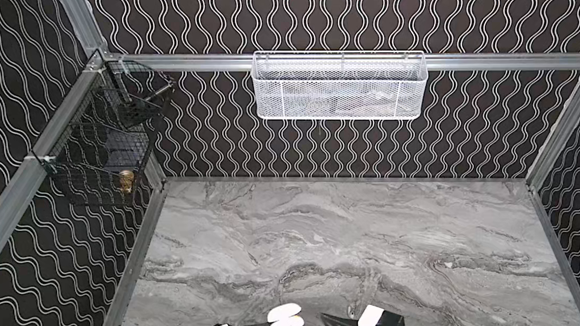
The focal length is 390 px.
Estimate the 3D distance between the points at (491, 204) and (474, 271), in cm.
25.7
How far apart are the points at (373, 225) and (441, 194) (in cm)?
24.3
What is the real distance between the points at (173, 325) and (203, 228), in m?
0.293
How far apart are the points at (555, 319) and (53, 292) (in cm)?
111.6
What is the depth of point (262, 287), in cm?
99.9
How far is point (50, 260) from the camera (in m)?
0.788
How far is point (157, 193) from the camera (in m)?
1.269
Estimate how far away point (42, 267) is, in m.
0.753
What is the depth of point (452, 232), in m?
1.111
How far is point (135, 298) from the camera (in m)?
0.978
